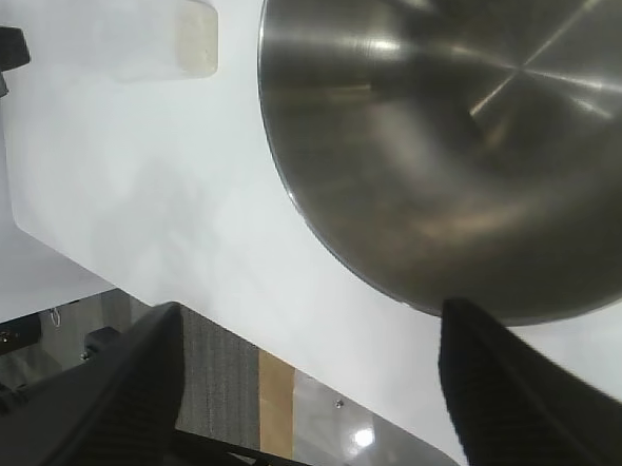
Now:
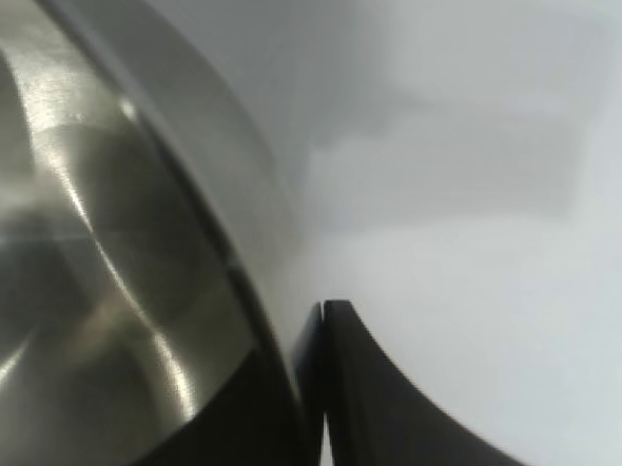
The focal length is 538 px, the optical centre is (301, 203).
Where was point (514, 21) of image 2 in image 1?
out of view
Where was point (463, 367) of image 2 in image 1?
out of view
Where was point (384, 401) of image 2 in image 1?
on the gripper
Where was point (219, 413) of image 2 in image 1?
on the gripper
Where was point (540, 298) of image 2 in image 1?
out of view
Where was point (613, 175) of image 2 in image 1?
out of view
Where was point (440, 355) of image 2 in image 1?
out of view
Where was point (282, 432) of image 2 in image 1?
on the gripper
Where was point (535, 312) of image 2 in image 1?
out of view
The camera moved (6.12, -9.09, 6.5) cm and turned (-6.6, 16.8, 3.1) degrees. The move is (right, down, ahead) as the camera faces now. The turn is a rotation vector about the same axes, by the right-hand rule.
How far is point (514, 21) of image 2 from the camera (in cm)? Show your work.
Match in image 1: out of view, so can't triangulate
Estimated depth ≈ 15.9 cm
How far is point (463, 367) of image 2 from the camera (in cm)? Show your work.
Match in image 1: out of view, so can't triangulate
Estimated depth ≈ 19.2 cm
